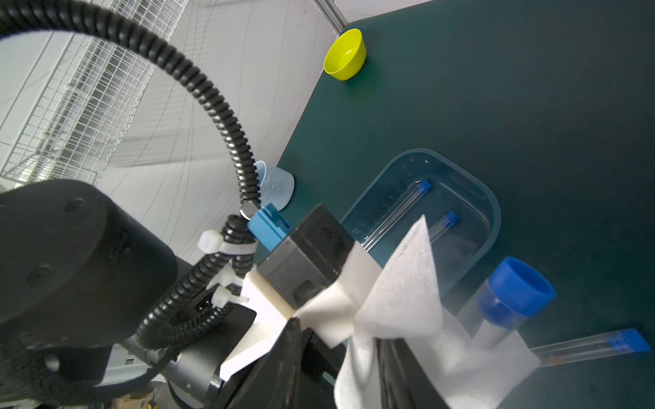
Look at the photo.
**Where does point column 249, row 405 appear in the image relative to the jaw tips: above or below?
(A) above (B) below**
B

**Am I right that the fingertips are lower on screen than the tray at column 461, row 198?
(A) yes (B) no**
A

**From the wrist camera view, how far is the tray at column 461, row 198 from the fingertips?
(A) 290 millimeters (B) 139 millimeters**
A

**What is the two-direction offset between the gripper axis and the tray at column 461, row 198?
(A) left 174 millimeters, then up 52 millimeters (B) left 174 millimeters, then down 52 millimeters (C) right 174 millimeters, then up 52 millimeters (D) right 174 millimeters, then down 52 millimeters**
D

